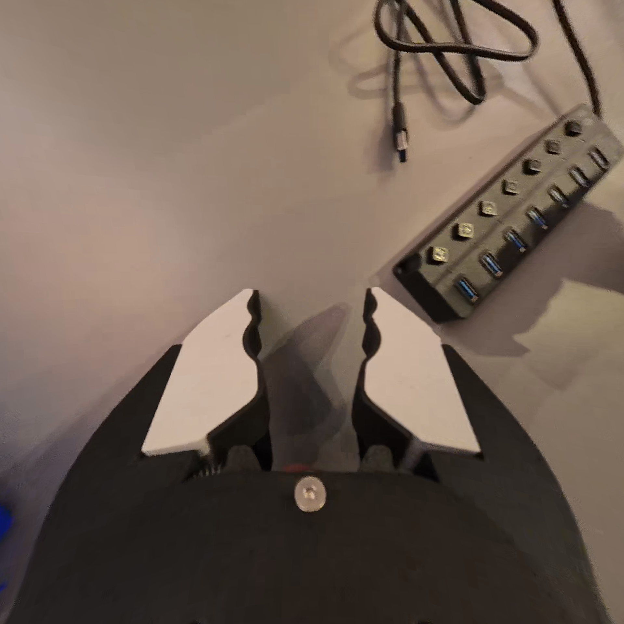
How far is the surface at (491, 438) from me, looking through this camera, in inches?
2.4
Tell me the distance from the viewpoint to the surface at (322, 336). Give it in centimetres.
14.9
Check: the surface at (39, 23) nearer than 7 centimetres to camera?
no
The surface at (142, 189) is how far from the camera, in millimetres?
141
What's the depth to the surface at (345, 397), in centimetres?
14.7
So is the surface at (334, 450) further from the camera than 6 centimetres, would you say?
yes
